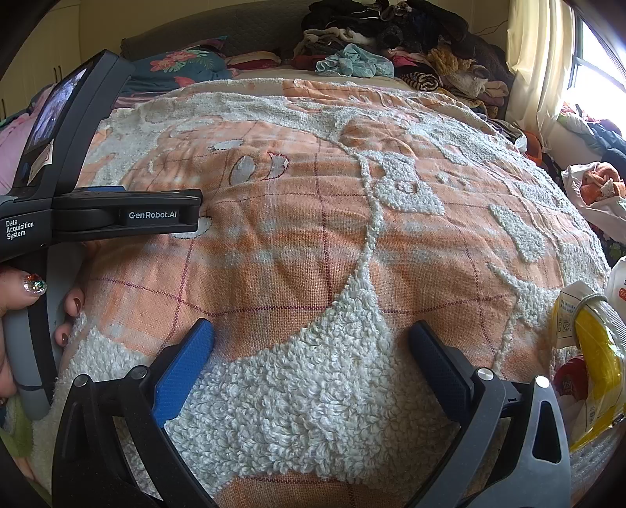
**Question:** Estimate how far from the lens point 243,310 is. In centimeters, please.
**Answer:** 10.1 centimeters

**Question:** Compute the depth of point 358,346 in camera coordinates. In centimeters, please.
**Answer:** 8.9 centimeters

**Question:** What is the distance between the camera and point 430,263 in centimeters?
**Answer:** 11.3 centimeters

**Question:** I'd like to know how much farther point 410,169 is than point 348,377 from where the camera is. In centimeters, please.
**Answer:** 9.3 centimeters

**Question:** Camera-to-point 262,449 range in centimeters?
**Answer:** 6.1 centimeters

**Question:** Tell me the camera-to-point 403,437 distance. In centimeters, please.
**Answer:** 6.4 centimeters

